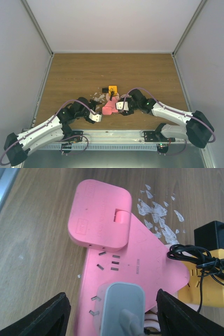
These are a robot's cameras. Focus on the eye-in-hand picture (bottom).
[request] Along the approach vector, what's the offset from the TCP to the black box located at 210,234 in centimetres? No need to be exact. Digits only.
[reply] 10
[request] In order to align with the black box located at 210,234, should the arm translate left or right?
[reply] right
